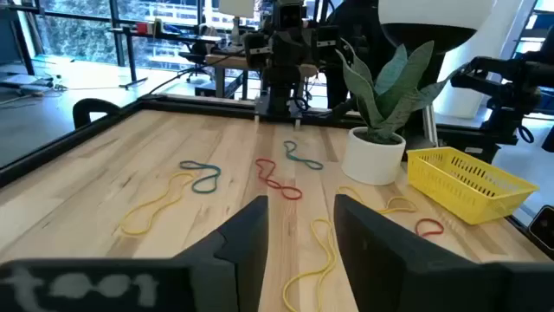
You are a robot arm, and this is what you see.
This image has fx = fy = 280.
The left/right gap between the gripper fingers and the white pot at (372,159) measures 0.143 meters to the right.
For alignment with the yellow bin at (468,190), the direction of travel is right.
In the gripper's forward direction, the gap from the tips to the yellow bin measures 0.248 meters.
The range from the camera to the white pot is 0.463 meters.
